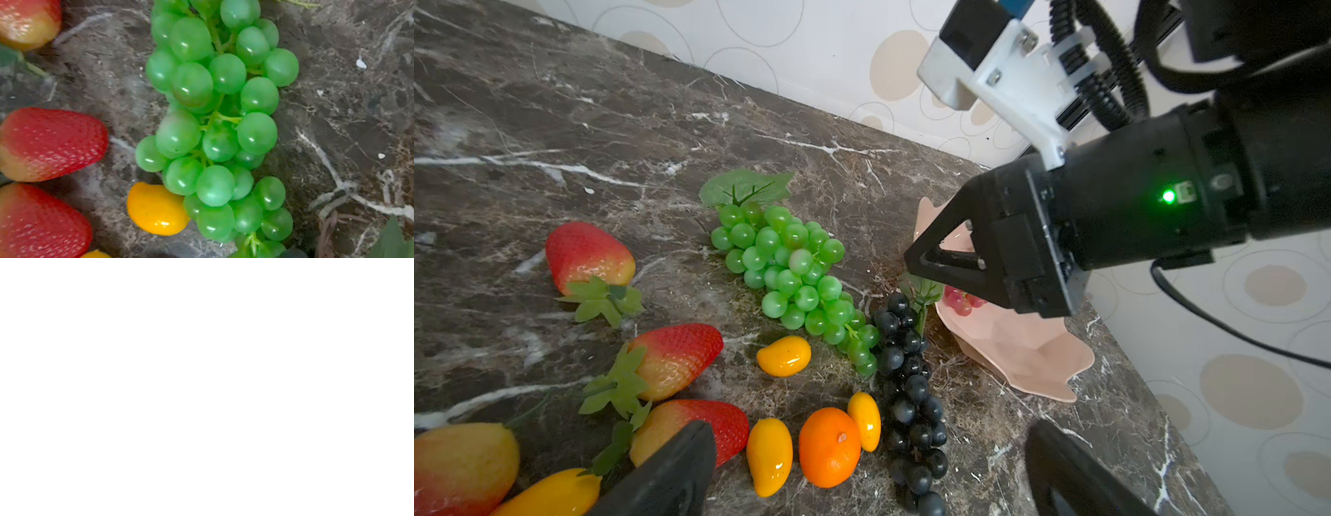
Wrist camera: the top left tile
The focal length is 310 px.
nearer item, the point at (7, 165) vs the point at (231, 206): The point at (231, 206).
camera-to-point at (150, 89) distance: 213 millimeters.
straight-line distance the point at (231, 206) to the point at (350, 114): 94 millimeters.
